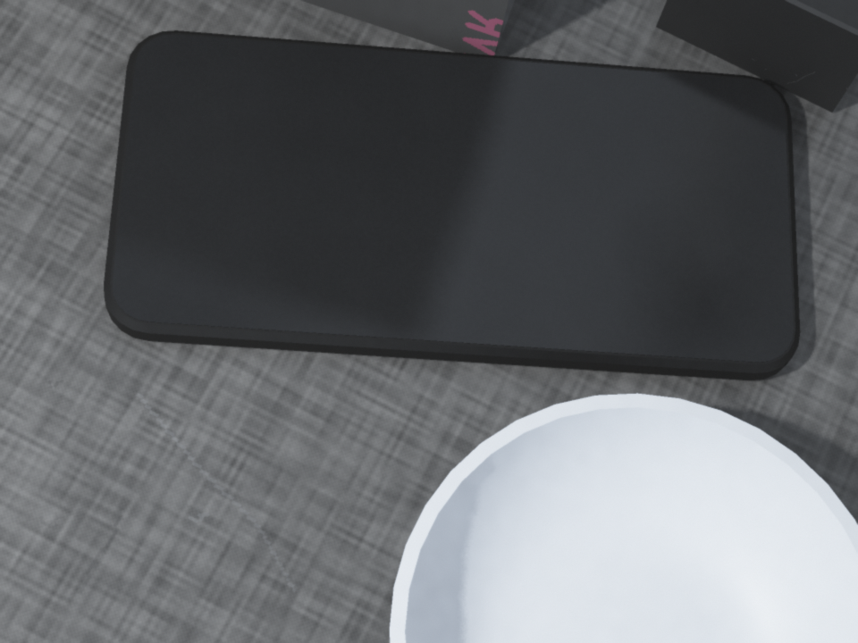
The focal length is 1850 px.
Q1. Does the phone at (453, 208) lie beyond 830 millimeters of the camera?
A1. No

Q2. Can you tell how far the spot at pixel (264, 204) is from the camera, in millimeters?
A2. Estimated at 411 millimeters.

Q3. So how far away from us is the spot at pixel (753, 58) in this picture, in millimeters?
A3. 438 millimeters or so.

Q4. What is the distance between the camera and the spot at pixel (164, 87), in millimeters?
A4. 419 millimeters or so.

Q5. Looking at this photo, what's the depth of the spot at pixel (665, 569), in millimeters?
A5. Close to 394 millimeters.

